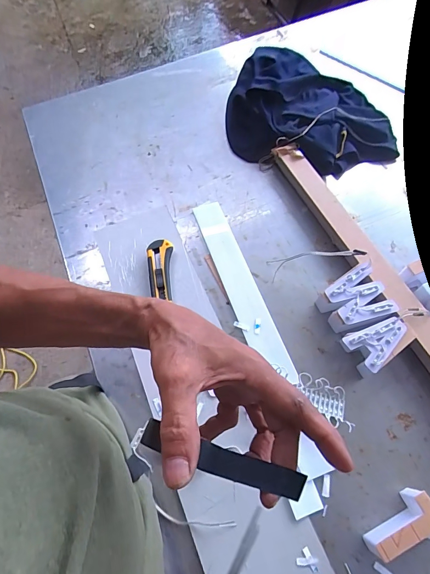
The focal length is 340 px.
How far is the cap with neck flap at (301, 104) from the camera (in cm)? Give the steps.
Edges: (225, 134), (394, 135)
Physical span ≈ 33.1 cm
Apparent span = √((394 − 225)² + (135 − 134)²) = 169 px
Distance = focal length × physical span ÷ apparent span = 340 × 33.1 ÷ 169 = 66.6 cm
